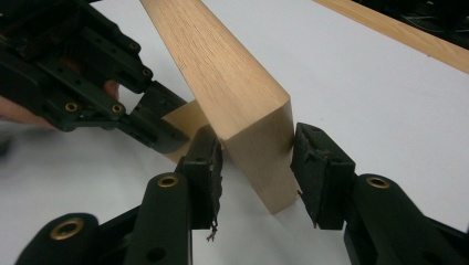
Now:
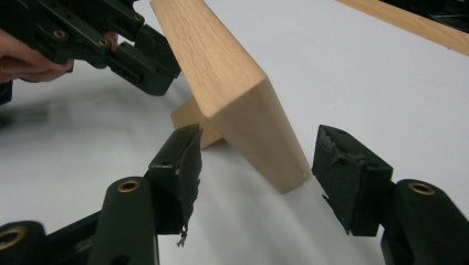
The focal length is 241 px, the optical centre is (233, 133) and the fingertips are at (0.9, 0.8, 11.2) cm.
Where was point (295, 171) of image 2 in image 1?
[290, 192]
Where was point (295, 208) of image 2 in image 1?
[287, 225]
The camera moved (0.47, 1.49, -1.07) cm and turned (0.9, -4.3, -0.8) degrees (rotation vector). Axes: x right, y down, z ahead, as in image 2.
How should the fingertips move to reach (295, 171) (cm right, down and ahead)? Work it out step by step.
Same point in image 1: (290, 192)
Lens distortion: small
Without the rotation = (290, 192) rotated by (-0.9, 4.3, 0.8) degrees = (309, 198)
Parallax in y = 198 - 171 = 27 px
Pixels from centre = 198 - 133 = 65 px
Depth = (focal length * move down - pixels from centre * move ahead) / parallax = (241 * 1.49 - 65 * (-1.07)) / 27 = (359.09 - (-69.55)) / 27 = 428.64 / 27 = 15.9 cm
Right of the camera = (x - centre x) * depth / focal length = (295 - 233) * 15.9 / 241 = 4.1 cm
Down from the camera = (y - centre y) * depth / focal length = (171 - 133) * 15.9 / 241 = 2.5 cm
Offset = (right, down, depth) - fingertips = (4.1, 2.5, 15.9) - (0.9, 0.8, 11.2) = (3.2, 1.7, 4.7) cm
Between the fingers? no
